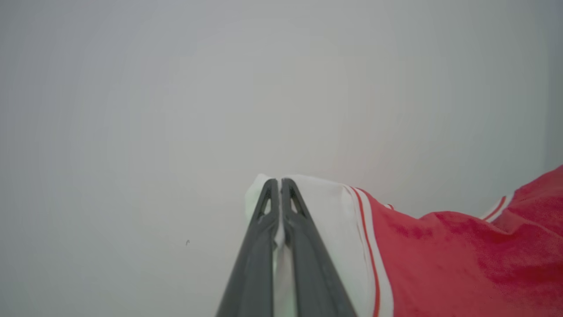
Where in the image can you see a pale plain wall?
(219, 88)

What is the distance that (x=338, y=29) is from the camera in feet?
1.074

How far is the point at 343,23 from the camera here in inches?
12.89

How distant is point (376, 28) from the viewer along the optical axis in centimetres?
33.0

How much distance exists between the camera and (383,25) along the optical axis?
330mm

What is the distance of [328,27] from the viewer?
32.7cm

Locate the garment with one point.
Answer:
(334, 220)

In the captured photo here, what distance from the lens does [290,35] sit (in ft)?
1.063
